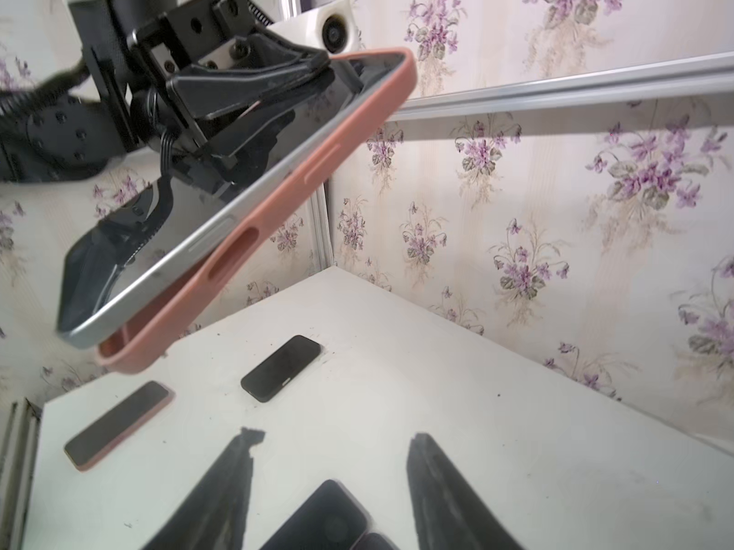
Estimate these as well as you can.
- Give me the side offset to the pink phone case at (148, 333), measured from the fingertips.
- Something like 51mm left.
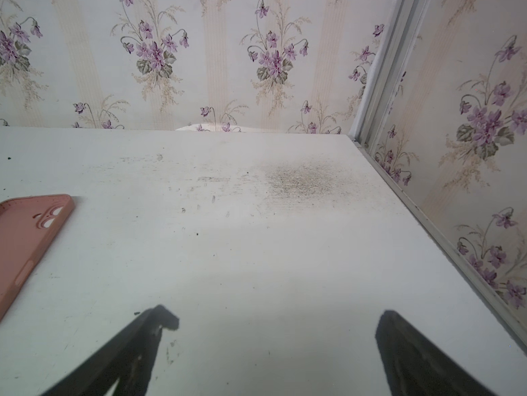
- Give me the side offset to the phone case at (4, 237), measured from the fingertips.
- Something like 263mm left.
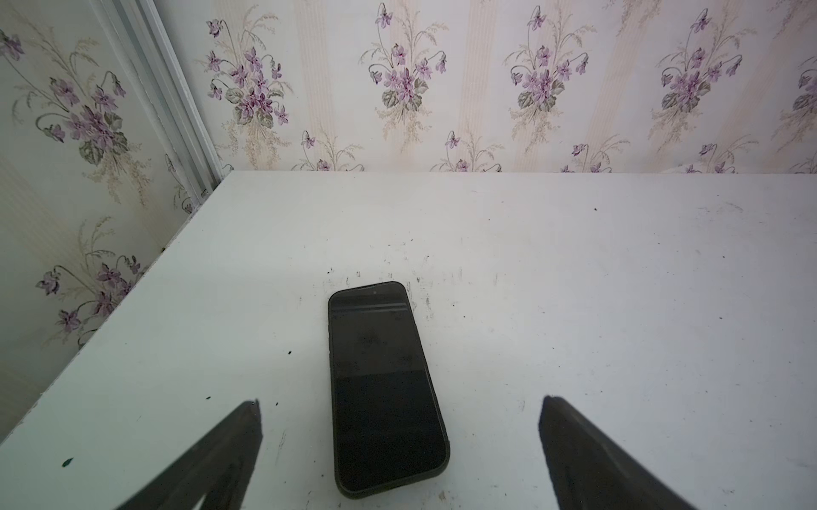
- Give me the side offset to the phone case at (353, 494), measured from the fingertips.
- Something like 28mm left.
